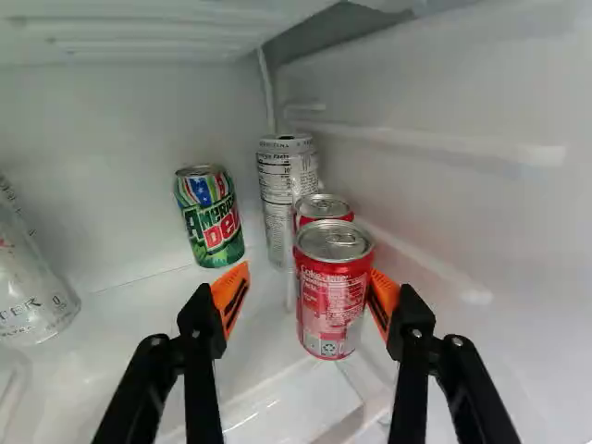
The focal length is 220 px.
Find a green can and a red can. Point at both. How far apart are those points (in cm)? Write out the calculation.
Green can: pixel (204, 187), depth ≈ 23.1 cm
Red can: pixel (313, 207), depth ≈ 20.2 cm
Gap in the image plane ≈ 11.6 cm
Depth gap = 23.1 − 20.2 = 2.9 cm
Distance = √(gap in the image plane² + depth gap²) = √(11.6² + 2.9²) = 12.0 cm
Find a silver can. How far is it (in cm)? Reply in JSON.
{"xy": [287, 157], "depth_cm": 20.7}
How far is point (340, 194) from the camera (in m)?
0.230
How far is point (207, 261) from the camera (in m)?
0.275
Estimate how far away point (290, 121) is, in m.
0.268
